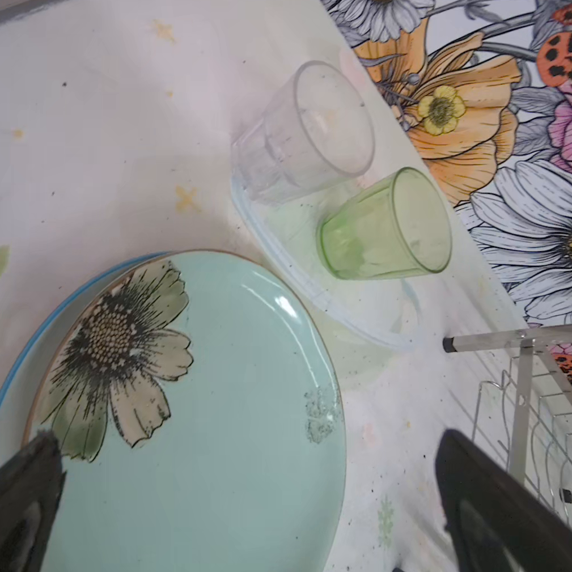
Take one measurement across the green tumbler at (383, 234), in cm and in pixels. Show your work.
Actual span ≈ 7.4 cm
Endpoints: (377, 182), (389, 277)
Apparent span = √((389 - 377)² + (277 - 182)²) = 96 px
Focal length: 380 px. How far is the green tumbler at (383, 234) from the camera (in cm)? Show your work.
Depth = focal length · actual span / apparent span = 380 · 7.4 / 96 = 29.3 cm
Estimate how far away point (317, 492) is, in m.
0.26
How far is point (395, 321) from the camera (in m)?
0.40
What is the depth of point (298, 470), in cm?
26.7
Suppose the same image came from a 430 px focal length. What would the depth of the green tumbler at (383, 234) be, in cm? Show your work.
Depth = focal length · actual span / apparent span = 430 · 7.4 / 96 = 33.1 cm
